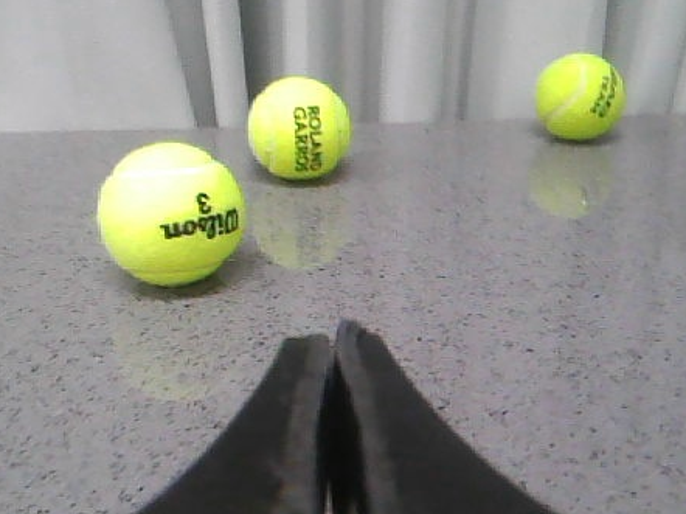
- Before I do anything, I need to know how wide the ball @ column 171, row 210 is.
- 6.4 centimetres
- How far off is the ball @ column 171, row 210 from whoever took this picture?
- 33.4 centimetres
